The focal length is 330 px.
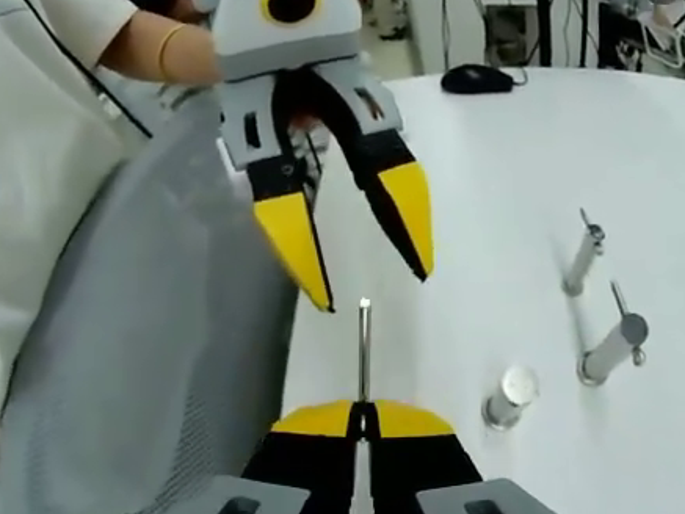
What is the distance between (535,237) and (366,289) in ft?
0.483

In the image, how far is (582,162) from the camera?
0.905 ft

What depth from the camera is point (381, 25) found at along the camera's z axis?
2994 millimetres

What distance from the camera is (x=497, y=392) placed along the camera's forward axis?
0.493 ft

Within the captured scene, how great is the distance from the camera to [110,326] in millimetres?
182

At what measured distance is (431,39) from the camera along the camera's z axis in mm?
1673

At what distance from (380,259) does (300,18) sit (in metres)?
0.193

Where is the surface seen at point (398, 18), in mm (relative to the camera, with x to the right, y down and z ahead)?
(583, -2571, 2859)

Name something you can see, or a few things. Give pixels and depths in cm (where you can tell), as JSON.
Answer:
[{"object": "black mouse", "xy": [477, 79], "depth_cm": 39.4}, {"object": "thin cotter pin", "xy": [364, 348]}]

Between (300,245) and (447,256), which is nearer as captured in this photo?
(300,245)

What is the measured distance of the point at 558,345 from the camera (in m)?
0.183

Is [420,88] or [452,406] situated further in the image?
[420,88]

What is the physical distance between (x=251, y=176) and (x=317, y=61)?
79 mm

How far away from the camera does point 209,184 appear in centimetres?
27.5

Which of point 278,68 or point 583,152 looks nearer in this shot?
point 278,68

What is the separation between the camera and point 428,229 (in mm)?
128

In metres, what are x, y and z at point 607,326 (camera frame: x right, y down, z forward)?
(0.187, 0.050, 0.176)

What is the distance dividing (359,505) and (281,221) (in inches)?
6.68
